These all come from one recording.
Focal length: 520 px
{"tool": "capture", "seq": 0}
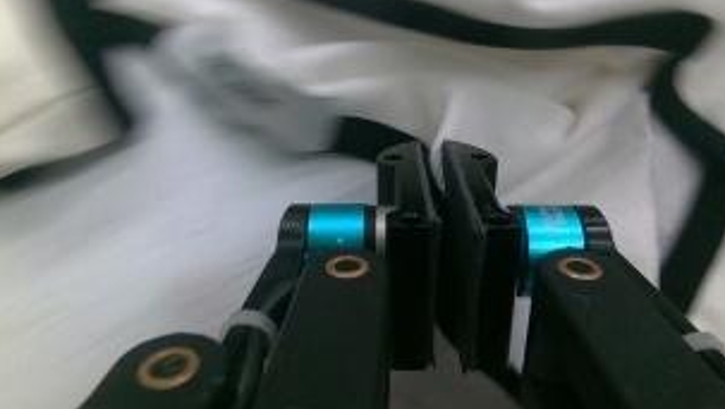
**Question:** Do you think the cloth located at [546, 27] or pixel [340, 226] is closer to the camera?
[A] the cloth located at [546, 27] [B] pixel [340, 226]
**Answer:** B

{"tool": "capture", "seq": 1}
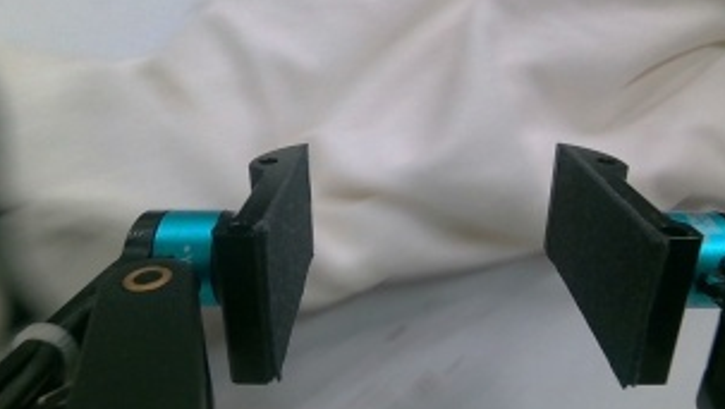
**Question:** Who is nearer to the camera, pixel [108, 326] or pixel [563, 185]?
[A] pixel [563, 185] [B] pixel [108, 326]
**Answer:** B

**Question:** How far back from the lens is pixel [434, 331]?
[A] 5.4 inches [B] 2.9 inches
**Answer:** A

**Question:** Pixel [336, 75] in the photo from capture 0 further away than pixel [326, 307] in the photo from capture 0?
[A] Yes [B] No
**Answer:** A

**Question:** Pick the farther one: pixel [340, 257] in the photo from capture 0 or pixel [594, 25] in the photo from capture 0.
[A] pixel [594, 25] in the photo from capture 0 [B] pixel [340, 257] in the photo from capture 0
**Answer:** A

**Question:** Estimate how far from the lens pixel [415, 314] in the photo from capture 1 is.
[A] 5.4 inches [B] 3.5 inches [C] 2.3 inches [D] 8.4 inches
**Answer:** A

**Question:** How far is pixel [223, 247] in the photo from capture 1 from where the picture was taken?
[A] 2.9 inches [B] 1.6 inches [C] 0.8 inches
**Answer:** A

